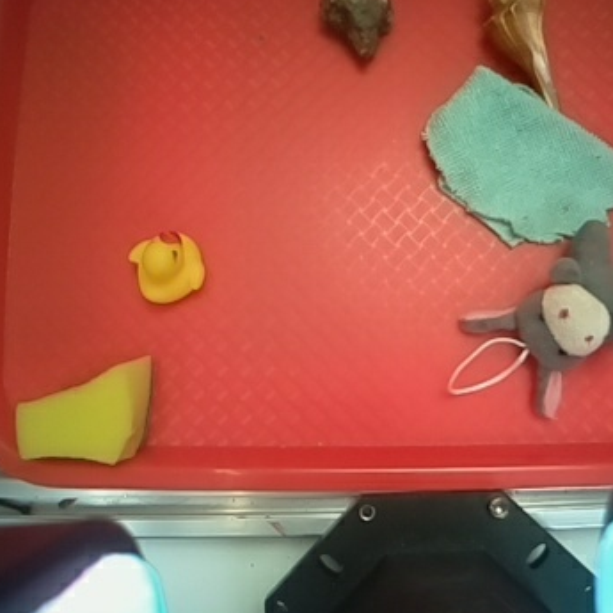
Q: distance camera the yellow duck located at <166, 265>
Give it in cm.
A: 27.7 cm from the camera.
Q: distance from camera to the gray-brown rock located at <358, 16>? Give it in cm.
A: Roughly 27.7 cm from the viewpoint.
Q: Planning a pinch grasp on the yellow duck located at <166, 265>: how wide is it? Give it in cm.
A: roughly 3.3 cm
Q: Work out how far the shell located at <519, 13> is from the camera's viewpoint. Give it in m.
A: Close to 0.277 m.
